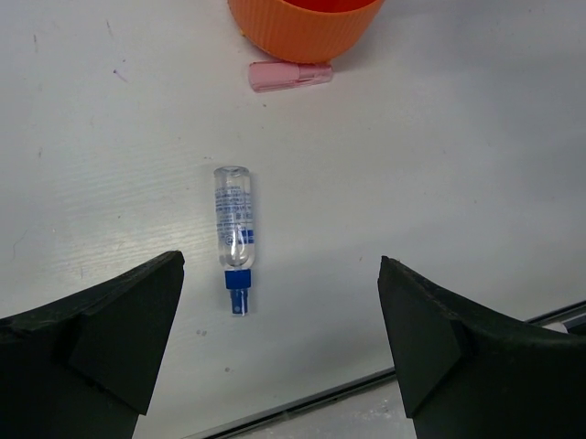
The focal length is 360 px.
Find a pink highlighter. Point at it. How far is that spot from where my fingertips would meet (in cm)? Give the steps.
Where the fingertips would meet: at (278, 263), depth ≈ 14.9 cm
Pink highlighter: at (267, 75), depth ≈ 34.5 cm
Ahead = object depth − fingertip depth = 34.5 − 14.9 = 19.6 cm
Right of the fingertips ≈ -1.8 cm
Down from the fingertips ≈ -15.9 cm
Straight-line distance = √(ahead² + right² + down²) = √(19.6² + (-1.8)² + (-15.9)²) = 25.3 cm
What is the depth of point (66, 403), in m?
0.075
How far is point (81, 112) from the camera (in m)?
0.321
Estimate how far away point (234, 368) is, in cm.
32.1
